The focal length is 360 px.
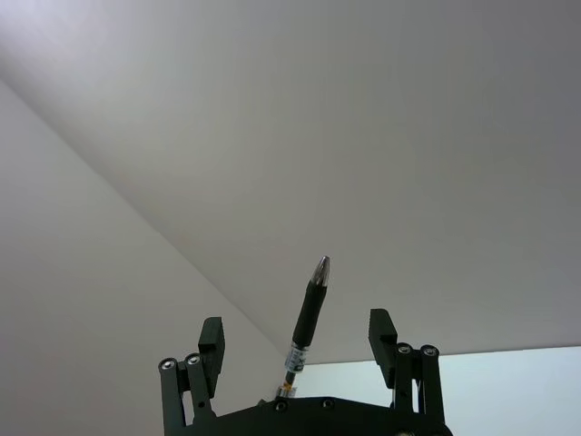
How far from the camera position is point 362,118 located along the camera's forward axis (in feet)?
1.07

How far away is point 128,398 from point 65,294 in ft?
0.79

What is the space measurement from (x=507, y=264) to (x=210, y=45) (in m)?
0.37

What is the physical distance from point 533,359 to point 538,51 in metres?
0.31

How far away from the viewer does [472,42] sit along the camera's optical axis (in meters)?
0.24

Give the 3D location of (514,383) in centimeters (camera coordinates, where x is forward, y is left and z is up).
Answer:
(37.4, -24.0, -17.5)

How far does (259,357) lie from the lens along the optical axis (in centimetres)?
86.6

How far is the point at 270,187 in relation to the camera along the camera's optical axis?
46.7 centimetres

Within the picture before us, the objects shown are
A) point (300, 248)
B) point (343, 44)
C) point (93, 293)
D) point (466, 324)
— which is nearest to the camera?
point (343, 44)

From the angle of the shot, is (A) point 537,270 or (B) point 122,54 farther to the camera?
(B) point 122,54

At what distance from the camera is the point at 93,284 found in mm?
729

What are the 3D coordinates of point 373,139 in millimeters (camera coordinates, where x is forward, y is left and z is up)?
(334, -81, 74)

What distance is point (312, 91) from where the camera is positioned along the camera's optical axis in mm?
336

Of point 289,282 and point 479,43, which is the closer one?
point 479,43

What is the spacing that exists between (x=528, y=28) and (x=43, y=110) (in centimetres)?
83.4

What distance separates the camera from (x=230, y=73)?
380 millimetres

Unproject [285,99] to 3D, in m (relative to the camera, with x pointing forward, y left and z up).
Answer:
(0.359, 0.002, 0.119)

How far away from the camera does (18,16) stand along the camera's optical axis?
0.55 metres

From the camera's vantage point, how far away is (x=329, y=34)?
0.29 meters

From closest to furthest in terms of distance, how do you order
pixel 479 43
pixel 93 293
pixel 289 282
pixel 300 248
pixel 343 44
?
pixel 479 43 → pixel 343 44 → pixel 300 248 → pixel 289 282 → pixel 93 293

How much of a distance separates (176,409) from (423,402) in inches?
3.39

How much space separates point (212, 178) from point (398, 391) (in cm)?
45.0

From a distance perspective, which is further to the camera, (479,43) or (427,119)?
(427,119)
